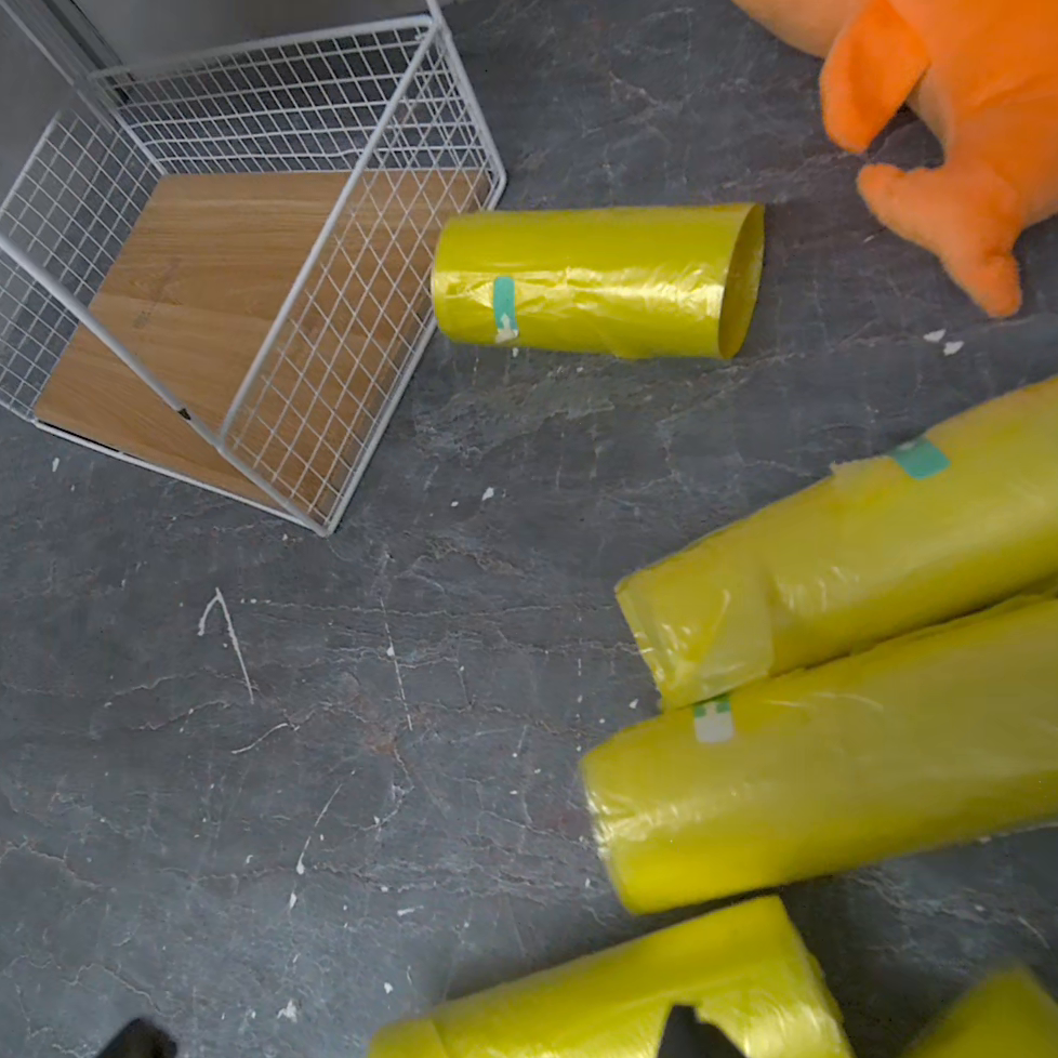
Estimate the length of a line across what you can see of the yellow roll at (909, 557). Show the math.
Real size ~ 4.5 cm
Opposite edges: (872, 459), (933, 621)
Size in pixels = sqrt((933 - 872)**2 + (621 - 459)**2) = 173 px
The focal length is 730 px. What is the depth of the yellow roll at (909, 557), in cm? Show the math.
Depth = focal length * real size / size in pixels = 730 * 4.5 / 173 = 19.0 cm
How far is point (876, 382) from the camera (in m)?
0.260
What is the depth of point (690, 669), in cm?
20.8
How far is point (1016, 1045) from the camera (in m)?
0.158
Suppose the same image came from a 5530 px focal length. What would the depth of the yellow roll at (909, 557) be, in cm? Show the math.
Depth = focal length * real size / size in pixels = 5530 * 4.5 / 173 = 143.8 cm
